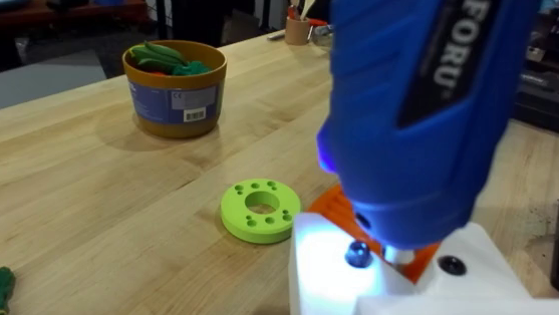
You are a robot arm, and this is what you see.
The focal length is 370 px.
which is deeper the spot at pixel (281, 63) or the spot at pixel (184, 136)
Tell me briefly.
My answer is the spot at pixel (281, 63).
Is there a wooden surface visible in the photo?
Yes, a light wooden surface is visible in the photo.
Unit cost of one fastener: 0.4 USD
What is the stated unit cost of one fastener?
The stated unit cost of one fastener is 0.4 USD.
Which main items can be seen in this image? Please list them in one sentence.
The image shows a blue tool, a lime green ring with holes, a white part with dark screws, an orange piece, and a round container with green items inside, all on a wooden table.
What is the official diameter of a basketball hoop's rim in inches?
The official inside diameter of a basketball hoop's rim is 18 inches.
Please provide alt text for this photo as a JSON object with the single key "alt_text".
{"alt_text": "A blue tool held over a white and orange part on a wooden table, with a lime green ring and a container nearby."}
